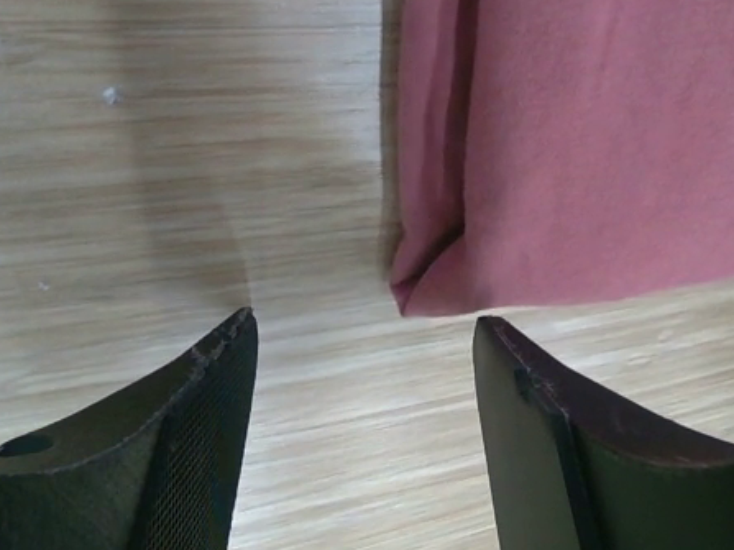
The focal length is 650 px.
From the camera's viewpoint, is point (449, 127) closer in than point (662, 414)? Answer yes or no.
Yes.
Any idea how far point (644, 337) is from point (412, 160)?
11.6 centimetres.
For the log: distance between point (662, 414) and point (385, 467)?
11.1 centimetres.
What's the depth of point (412, 160) in this frame?
14.4 centimetres.
What distance is there between point (449, 127) and point (657, 348)?
12.6 centimetres.
what's the gap in depth from point (678, 219) to point (657, 348)
5.6 centimetres.
I want to know how far point (644, 337) is from the camera.
21.2 centimetres.
What depth does the camera see point (385, 467) at?
20.2 centimetres.
